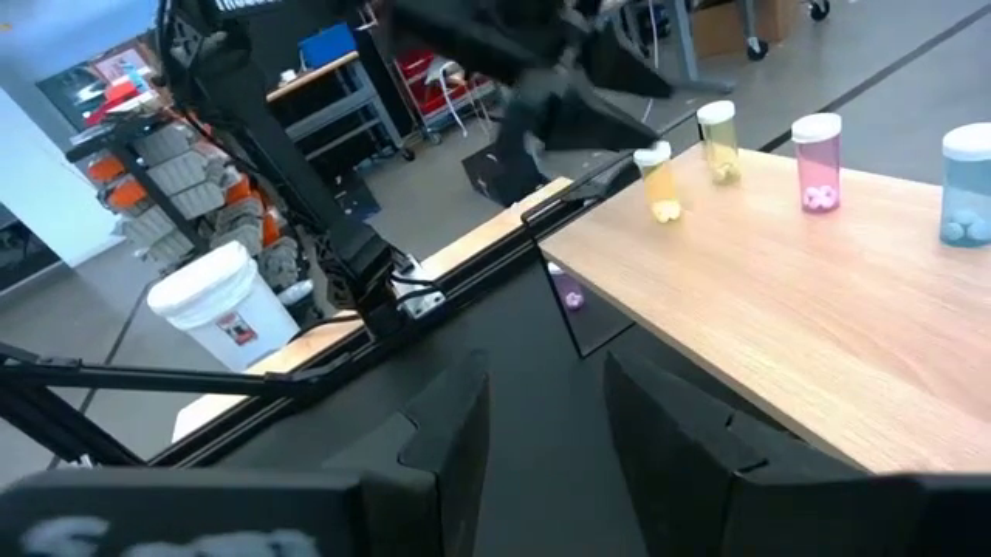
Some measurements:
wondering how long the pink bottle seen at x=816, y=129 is 6.6cm
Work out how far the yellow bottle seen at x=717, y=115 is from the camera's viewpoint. 38.3cm
